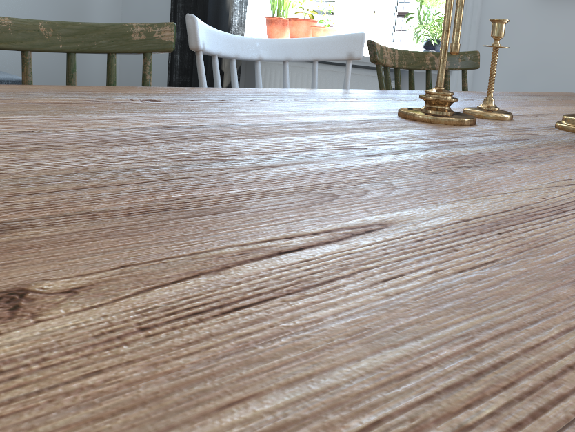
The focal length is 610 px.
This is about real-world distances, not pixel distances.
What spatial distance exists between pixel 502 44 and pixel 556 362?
235cm

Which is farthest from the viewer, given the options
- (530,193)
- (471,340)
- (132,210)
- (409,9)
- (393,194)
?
(409,9)

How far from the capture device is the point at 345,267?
275 millimetres

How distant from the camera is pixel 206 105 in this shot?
81 centimetres

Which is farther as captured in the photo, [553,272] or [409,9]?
[409,9]

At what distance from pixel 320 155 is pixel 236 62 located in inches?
118

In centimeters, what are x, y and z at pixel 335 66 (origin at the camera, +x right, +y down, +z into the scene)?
(24, -75, 302)

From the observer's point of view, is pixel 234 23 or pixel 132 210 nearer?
pixel 132 210

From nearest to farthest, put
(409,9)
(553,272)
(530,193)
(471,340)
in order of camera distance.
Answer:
1. (471,340)
2. (553,272)
3. (530,193)
4. (409,9)

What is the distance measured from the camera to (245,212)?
35 centimetres

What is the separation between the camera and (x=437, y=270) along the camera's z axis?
0.28 metres

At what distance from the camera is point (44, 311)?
211 mm

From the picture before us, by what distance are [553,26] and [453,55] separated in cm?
80

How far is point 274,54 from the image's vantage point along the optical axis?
1256 mm

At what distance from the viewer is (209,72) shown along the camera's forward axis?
357 centimetres

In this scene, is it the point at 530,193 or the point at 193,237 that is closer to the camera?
the point at 193,237

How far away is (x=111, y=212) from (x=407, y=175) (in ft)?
0.81

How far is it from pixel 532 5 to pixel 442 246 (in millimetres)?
2207

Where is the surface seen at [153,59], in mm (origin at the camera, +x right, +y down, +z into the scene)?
(-992, -1145, 4366)

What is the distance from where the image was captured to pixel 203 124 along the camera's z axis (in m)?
0.65

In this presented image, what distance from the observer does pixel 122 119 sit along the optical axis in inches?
25.2

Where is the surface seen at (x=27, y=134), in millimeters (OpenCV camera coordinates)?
(-224, -70, 516)

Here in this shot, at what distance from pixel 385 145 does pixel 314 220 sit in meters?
0.30
